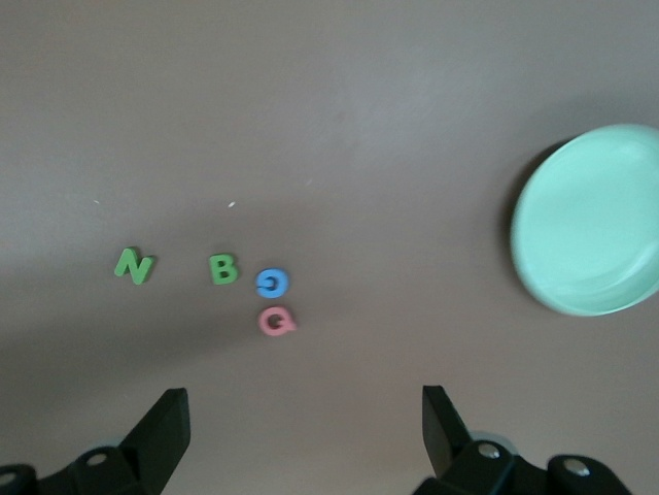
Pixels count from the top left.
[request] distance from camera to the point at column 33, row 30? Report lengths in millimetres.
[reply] Roughly 362 millimetres.
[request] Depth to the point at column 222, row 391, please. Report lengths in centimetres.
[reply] Roughly 44.5 centimetres.
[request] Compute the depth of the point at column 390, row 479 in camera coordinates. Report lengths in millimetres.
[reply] Roughly 482 millimetres.
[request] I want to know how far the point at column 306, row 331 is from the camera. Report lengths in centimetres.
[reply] Roughly 43.8 centimetres.
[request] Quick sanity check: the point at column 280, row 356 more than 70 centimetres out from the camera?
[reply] No.
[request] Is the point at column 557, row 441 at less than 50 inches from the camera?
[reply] Yes.
